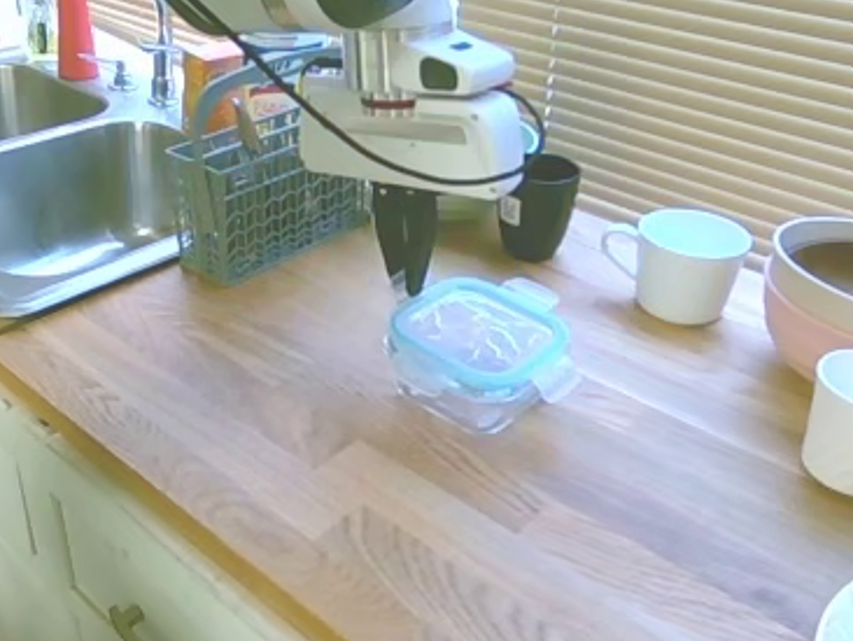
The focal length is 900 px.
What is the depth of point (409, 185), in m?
0.719
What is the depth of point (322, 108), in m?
0.744
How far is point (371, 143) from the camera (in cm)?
72.1
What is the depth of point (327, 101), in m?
0.737
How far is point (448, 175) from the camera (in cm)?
68.0
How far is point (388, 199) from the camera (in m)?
0.739
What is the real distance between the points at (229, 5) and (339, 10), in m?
0.087
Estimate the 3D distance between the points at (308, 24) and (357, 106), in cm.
13.4
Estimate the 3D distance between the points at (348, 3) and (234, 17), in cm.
9.5
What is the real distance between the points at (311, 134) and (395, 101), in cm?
10.4
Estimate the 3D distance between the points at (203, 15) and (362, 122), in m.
0.156
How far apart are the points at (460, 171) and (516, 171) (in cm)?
4.1
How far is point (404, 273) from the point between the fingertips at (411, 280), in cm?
1.0
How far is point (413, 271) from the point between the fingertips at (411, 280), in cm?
2.2
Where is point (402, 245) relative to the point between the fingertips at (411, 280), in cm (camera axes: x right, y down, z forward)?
-0.9, -2.9, -1.6
